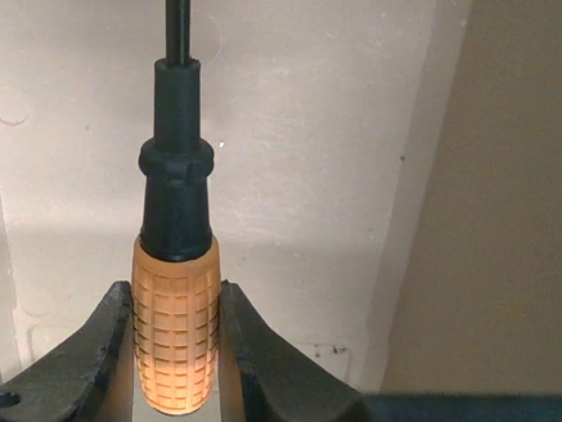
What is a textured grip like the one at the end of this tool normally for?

Holding the tool by hand

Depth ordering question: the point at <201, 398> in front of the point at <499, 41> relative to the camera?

Yes.

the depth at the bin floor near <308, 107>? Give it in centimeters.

About 22.7 cm.

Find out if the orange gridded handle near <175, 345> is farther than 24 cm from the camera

No.

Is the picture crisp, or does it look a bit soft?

It looks a bit soft and grainy, though the main shapes are still clear.

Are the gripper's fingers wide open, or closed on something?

Closed on something

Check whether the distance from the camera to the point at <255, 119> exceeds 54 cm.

No.

